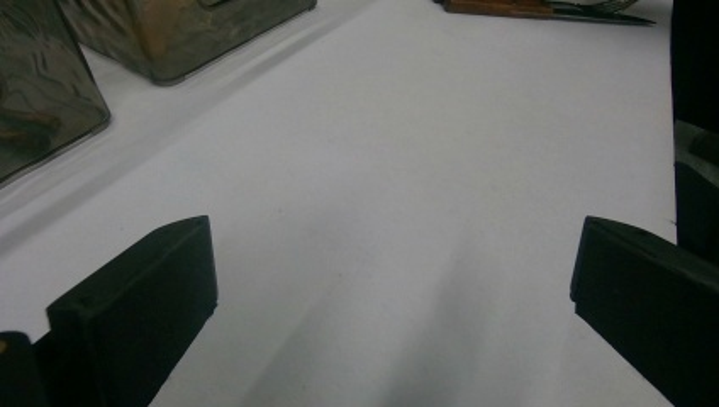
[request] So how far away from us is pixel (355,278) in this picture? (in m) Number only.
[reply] 0.145
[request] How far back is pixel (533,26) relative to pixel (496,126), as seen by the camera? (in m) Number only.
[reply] 0.096
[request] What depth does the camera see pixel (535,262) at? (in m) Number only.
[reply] 0.160
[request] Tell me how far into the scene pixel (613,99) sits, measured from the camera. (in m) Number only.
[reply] 0.254
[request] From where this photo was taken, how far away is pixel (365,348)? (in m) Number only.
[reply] 0.128
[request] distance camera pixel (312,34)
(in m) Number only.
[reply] 0.260
